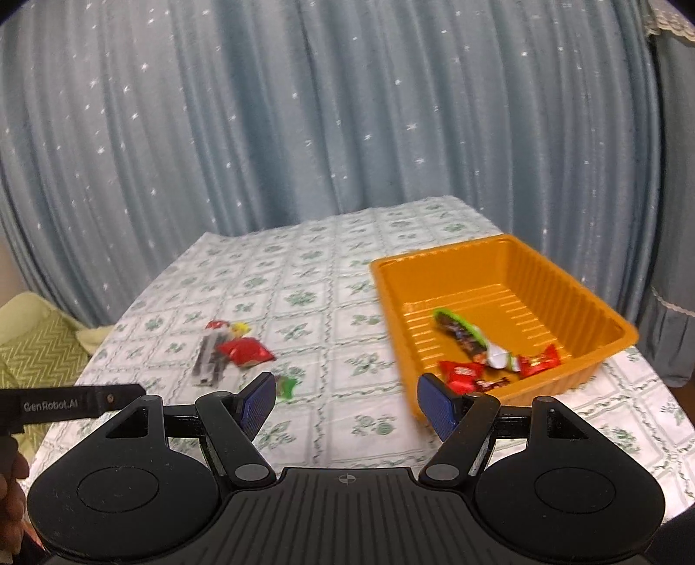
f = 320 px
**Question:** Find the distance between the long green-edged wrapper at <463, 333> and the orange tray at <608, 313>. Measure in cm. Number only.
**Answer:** 15.5

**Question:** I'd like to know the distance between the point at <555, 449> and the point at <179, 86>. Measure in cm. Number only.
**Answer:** 108.1

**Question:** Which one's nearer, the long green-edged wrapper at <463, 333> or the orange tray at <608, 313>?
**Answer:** orange tray

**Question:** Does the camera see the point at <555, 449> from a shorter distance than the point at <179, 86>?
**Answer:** Yes.

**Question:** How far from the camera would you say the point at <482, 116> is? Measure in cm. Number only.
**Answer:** 80.8

